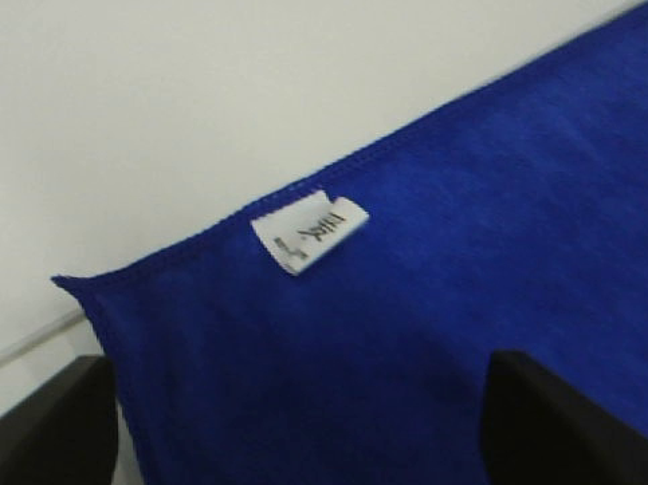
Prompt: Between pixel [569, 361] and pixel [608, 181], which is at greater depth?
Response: pixel [608, 181]

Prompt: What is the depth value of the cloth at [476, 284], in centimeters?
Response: 19.9

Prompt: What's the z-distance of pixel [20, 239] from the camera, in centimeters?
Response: 20.3

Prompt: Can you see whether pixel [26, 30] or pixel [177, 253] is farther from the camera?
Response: pixel [26, 30]

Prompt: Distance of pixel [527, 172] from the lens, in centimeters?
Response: 21.9

